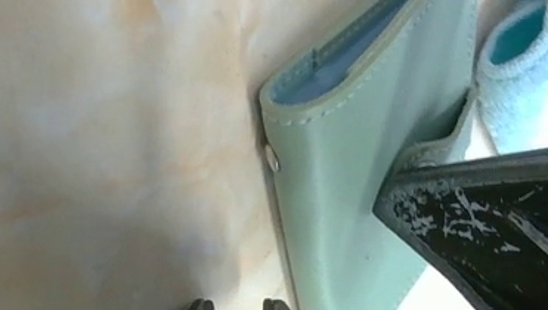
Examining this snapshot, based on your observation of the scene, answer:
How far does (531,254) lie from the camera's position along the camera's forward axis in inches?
5.72

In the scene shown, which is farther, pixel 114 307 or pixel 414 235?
pixel 414 235

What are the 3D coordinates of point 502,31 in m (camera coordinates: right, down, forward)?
(0.077, -0.041, 0.226)

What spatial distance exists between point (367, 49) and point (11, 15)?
0.081 m

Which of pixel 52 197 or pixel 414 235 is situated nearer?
pixel 52 197

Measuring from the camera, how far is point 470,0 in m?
0.173

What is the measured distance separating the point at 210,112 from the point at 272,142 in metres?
0.017

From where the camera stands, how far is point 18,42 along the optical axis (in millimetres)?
89

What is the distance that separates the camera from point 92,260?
11.4 centimetres

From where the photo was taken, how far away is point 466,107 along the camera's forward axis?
189mm

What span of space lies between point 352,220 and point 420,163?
0.027m

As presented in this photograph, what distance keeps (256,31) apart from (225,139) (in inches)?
0.88

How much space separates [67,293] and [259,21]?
6.4cm

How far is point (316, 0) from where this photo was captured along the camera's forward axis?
14.4 cm

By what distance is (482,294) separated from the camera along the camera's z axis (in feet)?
0.502

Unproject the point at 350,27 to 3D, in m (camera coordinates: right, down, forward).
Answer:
(0.017, -0.029, 0.152)

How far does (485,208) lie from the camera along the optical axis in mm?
151

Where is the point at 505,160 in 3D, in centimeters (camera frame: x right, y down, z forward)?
(5.3, 0.2, 15.1)

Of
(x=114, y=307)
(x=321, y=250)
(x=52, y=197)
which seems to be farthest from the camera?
(x=321, y=250)

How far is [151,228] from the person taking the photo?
12.4cm

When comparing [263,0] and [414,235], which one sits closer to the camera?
[263,0]

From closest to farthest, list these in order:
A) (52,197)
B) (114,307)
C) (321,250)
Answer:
1. (52,197)
2. (114,307)
3. (321,250)

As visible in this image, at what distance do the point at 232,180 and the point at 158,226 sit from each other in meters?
0.022
